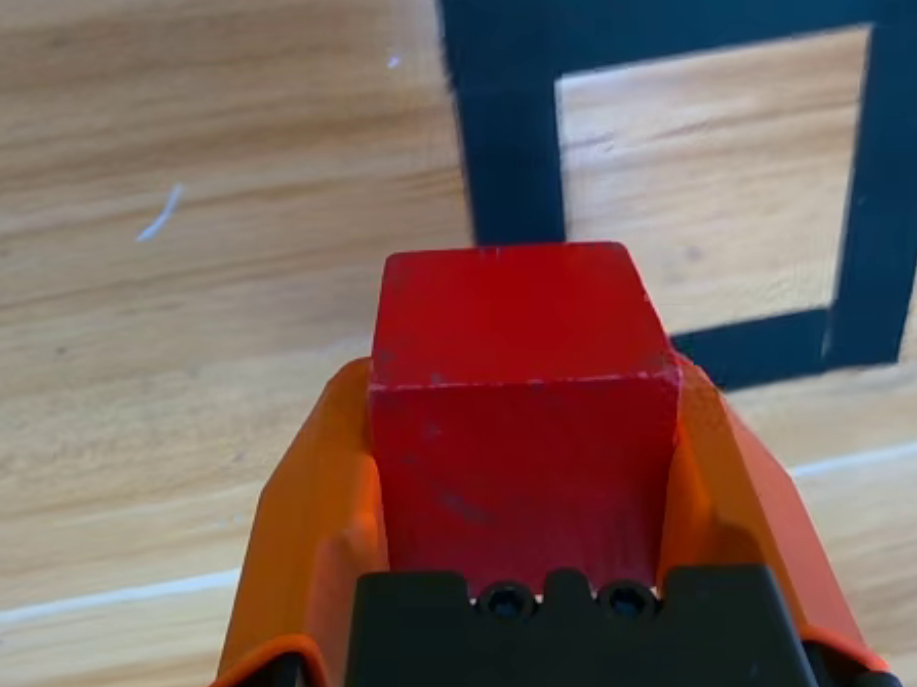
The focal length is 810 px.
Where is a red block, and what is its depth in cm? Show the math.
Pixel: (526, 382)
Edge pixels: (372, 426), (675, 410)
Size in pixels = √((675 − 372)² + (426 − 410)²) = 303 px
Physical size ≈ 4.0 cm
Depth = focal length × physical size / size in pixels = 810 × 4.0 / 303 = 10.7 cm
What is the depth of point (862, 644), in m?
0.084
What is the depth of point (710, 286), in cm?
18.0
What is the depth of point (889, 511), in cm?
22.5
